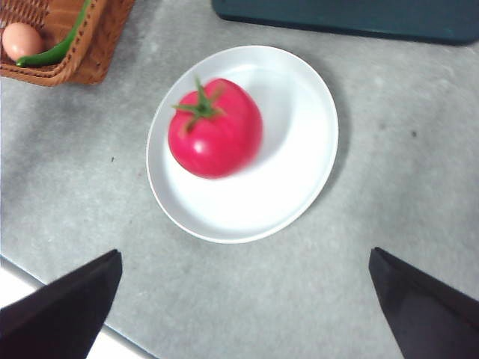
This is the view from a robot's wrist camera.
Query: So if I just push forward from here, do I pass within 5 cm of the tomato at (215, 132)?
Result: Yes
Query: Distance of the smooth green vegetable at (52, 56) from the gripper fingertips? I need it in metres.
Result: About 0.377 m from the smooth green vegetable at (52, 56).
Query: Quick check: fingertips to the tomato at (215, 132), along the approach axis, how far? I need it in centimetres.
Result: Around 14.3 cm forward.
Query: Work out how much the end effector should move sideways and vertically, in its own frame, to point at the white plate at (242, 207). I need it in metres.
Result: To center the white plate at (242, 207) on the tool axis, the gripper moves 0.004 m left and 0.063 m down.
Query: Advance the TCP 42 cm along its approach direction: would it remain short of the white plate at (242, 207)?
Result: No
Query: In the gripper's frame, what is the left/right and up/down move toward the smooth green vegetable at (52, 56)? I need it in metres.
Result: The sideways and vertical offset from the gripper's axis to the smooth green vegetable at (52, 56) is 0.217 m left and 0.062 m up.
